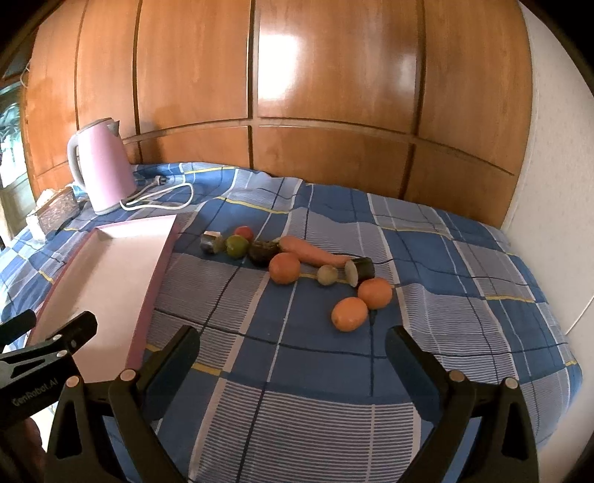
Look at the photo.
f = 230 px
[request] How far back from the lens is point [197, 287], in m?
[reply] 0.262 m
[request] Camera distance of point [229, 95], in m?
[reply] 0.430 m
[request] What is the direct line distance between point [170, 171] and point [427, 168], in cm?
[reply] 68.1 cm
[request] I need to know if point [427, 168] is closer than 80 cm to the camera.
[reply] yes
